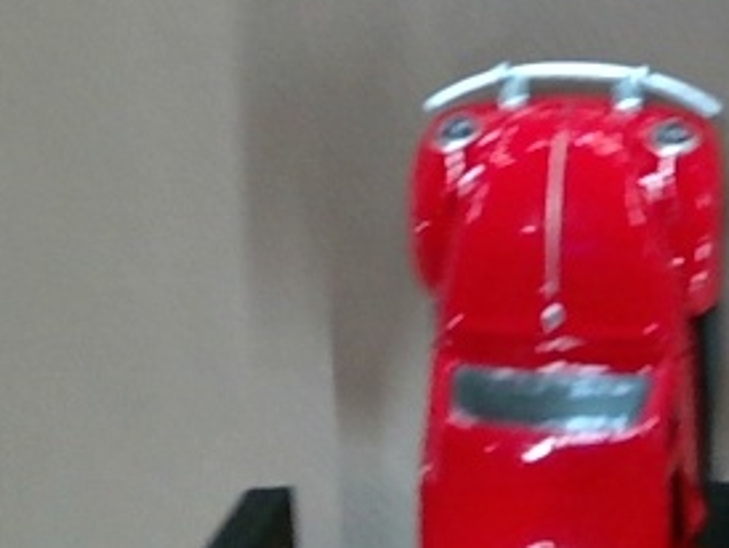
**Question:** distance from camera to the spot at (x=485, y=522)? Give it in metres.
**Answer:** 0.134

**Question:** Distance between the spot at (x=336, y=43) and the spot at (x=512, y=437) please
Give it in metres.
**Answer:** 0.068

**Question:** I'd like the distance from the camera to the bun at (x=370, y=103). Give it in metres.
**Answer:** not in the image

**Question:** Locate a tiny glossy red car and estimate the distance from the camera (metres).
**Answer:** (x=557, y=424), 0.129 m

